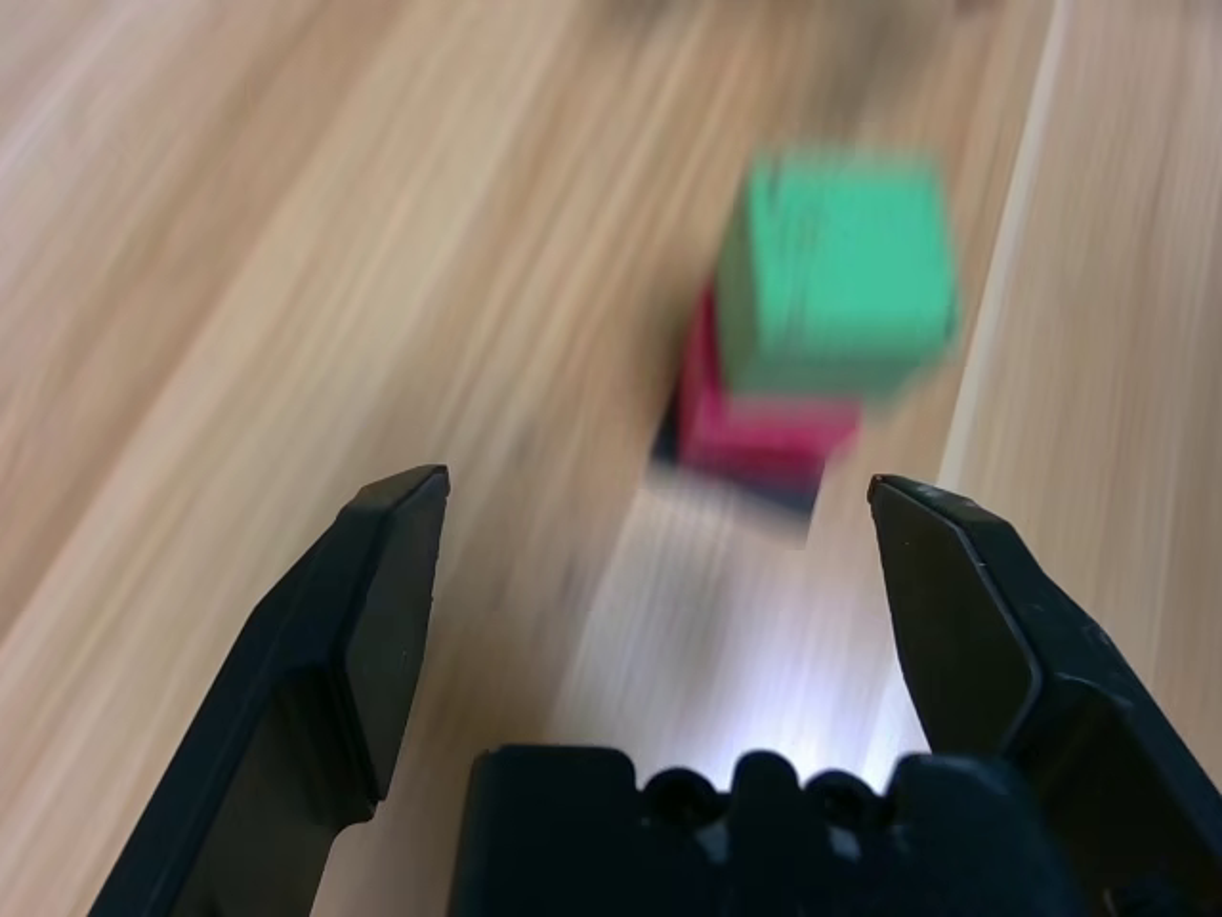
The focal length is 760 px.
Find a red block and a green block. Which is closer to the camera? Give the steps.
Red block: pixel (778, 440), depth ≈ 19.1 cm
Green block: pixel (837, 300), depth ≈ 14.4 cm
Compare the depths: 14.4 < 19.1
Answer: green block
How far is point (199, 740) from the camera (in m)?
0.068
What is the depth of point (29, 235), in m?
0.219
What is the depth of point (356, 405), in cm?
20.7
